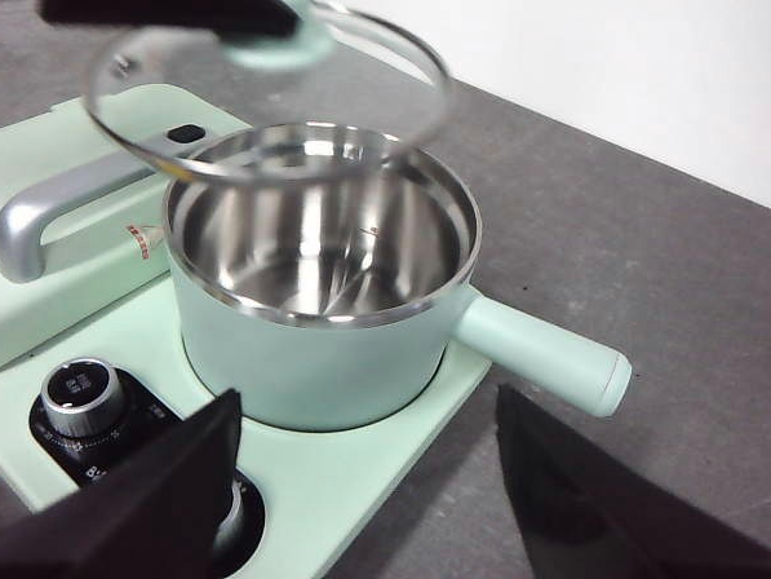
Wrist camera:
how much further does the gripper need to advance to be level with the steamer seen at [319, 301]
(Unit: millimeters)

around 210 millimeters

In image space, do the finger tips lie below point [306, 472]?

no

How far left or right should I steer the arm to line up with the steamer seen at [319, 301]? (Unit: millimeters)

left by 29 millimeters

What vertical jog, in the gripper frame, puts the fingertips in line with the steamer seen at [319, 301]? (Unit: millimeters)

down by 72 millimeters

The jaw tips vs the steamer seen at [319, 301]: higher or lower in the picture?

lower

